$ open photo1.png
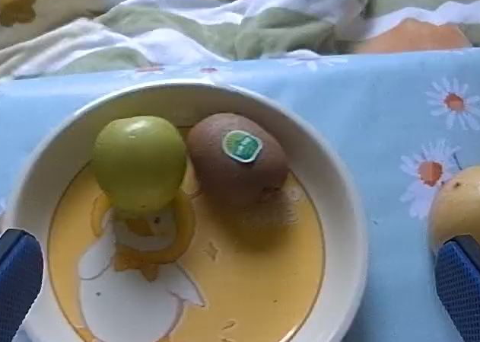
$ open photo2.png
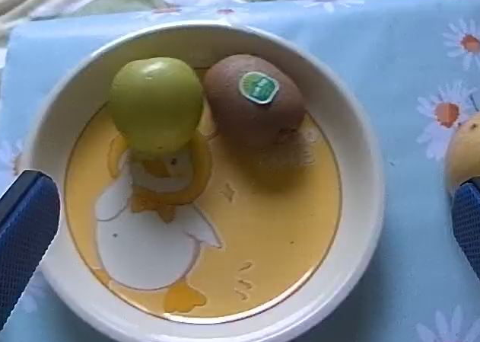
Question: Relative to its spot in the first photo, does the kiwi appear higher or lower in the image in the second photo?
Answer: Higher

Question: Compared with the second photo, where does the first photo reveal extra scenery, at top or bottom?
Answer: Top

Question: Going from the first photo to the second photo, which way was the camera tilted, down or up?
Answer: Down

